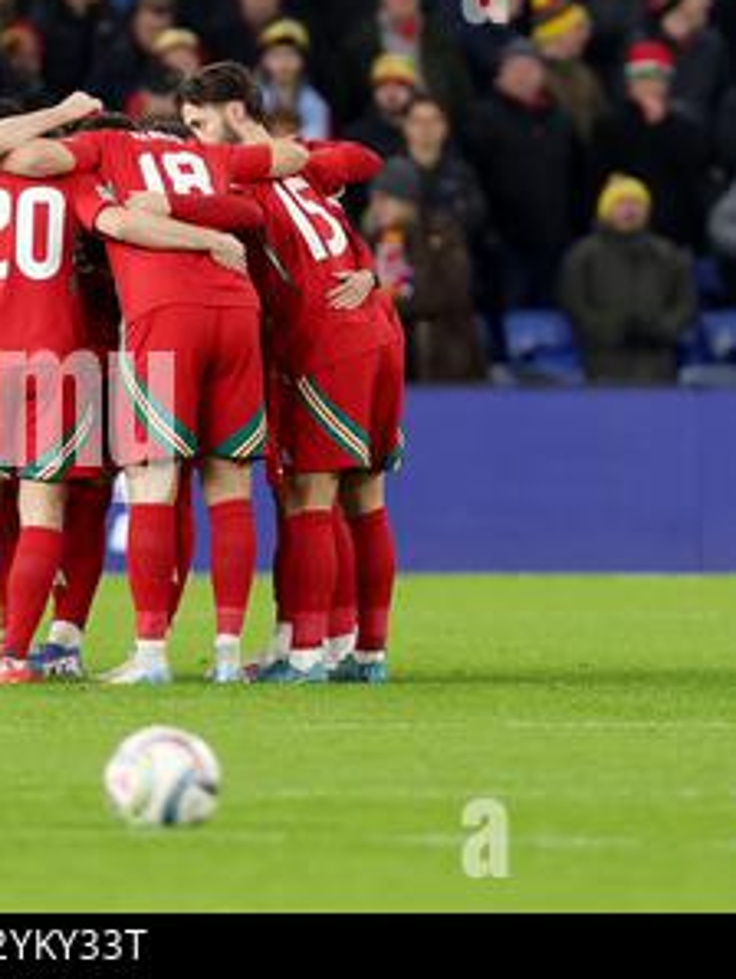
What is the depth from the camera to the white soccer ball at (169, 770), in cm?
1128.9
